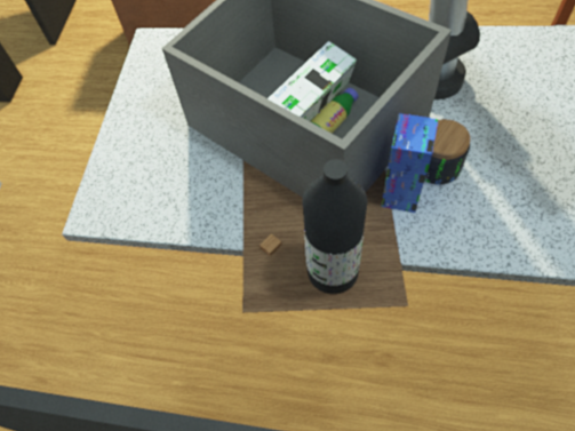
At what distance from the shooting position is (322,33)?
109.2 cm

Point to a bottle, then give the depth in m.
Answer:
(335, 111), 1.060 m

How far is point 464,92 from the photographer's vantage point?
112.7 centimetres

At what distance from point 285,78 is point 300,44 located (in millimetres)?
79

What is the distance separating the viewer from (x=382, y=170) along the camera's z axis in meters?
1.03

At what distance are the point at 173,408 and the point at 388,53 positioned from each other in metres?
1.23

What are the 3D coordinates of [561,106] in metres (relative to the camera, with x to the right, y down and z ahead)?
(0.528, -0.212, 1.092)

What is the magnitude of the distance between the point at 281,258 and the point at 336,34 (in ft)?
1.52

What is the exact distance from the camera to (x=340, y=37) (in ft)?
3.50

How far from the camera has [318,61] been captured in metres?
1.01

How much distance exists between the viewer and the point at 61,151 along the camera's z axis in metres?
2.19

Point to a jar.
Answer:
(448, 152)

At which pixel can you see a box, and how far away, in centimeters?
(408, 161), 86.6 centimeters

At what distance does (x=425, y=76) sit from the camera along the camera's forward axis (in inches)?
36.70

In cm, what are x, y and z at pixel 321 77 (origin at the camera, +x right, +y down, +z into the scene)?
(6.3, -25.8, 99.7)

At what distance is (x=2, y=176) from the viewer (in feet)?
7.03

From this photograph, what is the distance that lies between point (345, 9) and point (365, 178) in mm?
322
